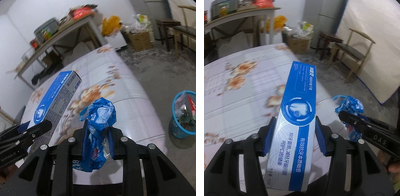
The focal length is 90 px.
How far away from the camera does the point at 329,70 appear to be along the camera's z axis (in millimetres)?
1305

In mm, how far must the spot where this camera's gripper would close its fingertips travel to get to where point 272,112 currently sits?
102

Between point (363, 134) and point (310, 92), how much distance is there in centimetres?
10.0

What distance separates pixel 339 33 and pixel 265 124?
1.95m

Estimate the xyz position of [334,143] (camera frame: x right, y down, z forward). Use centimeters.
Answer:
(2.8, 3.9, 6.9)

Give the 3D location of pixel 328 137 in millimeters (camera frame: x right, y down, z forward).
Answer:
(24, 35, 76)

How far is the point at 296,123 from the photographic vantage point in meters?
0.10

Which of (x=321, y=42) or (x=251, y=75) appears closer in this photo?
(x=251, y=75)

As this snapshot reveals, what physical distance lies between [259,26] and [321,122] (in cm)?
202.6

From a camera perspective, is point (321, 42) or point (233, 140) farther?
point (321, 42)

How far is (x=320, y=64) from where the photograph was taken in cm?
136.7

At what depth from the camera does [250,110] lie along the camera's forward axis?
0.20m

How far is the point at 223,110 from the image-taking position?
179 millimetres

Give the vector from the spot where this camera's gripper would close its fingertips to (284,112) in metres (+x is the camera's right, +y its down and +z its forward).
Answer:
(-0.012, -0.016, -0.025)

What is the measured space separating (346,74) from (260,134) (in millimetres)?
1528

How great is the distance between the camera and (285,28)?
1365 mm

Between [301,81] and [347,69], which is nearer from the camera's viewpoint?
[301,81]

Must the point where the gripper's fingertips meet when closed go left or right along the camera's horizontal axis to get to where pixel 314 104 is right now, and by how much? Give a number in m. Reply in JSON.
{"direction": "right", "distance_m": 0.025}

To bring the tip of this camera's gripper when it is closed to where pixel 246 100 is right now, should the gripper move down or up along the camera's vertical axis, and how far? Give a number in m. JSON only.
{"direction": "up", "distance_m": 0.026}

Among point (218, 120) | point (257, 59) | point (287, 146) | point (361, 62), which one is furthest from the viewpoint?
point (361, 62)

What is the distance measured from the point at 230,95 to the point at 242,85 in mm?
51

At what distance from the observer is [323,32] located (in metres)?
1.19

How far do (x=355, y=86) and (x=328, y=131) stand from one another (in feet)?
4.50

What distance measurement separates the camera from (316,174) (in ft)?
0.45

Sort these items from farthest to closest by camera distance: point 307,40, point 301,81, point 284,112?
point 307,40 > point 301,81 > point 284,112

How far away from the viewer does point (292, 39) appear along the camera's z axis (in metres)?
1.21

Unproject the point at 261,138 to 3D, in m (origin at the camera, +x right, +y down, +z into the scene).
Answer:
(-0.035, 0.035, 0.070)
